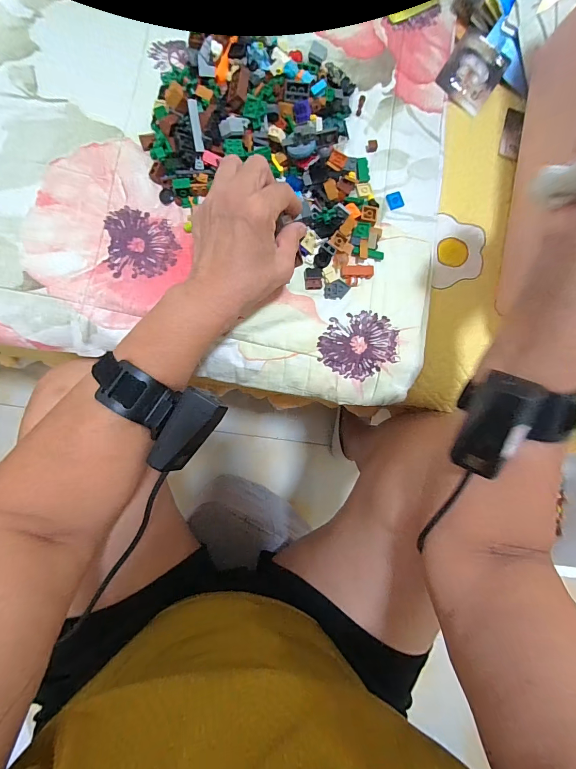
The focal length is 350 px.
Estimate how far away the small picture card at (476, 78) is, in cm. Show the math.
Edges: (490, 45), (451, 101)
True size ≈ 7.5 cm
Size in the image = sqrt((490 - 451)^2 + (101 - 45)^2) = 68 px
Depth = focal length * true size / size in the image = 350 * 7.5 / 68 = 38.6 cm
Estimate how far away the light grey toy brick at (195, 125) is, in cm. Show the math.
Edges: (191, 98), (199, 153)
True size ≈ 5.2 cm
Size in the image = sqrt((199 - 191)^2 + (153 - 98)^2) = 56 px
Depth = focal length * true size / size in the image = 350 * 5.2 / 56 = 32.5 cm
